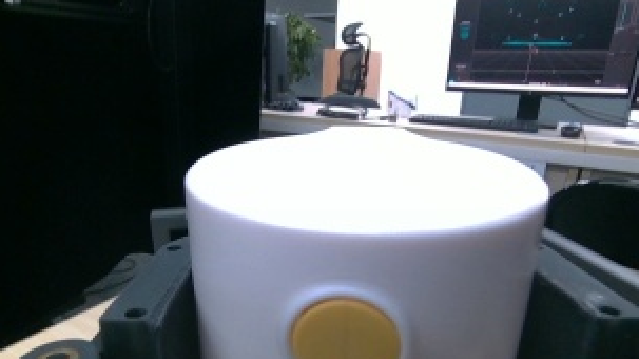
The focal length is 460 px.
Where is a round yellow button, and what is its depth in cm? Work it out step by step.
Location: (344, 336)
Opposite edges: (292, 344), (399, 344)
Apparent span = 399 - 292 = 107 px
Actual span ≈ 1.4 cm
Distance = focal length · actual span / apparent span = 460 · 1.4 / 107 = 6.0 cm
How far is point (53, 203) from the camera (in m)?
1.412
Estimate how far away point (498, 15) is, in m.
1.659
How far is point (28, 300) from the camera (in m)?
1.390
